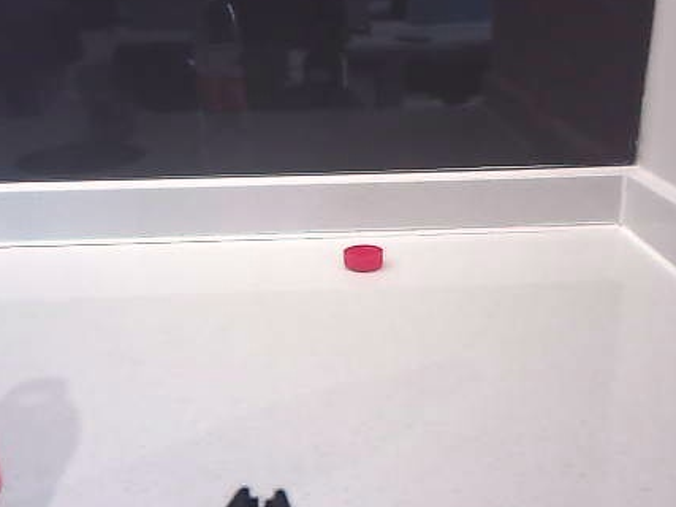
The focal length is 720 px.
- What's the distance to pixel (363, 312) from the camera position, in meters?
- 0.499 m.
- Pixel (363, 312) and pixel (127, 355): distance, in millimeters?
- 158 mm.
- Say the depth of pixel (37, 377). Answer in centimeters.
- 42.4 cm.
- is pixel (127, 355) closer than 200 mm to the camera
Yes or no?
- No.
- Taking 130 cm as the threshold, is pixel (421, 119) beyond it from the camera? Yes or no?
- No.
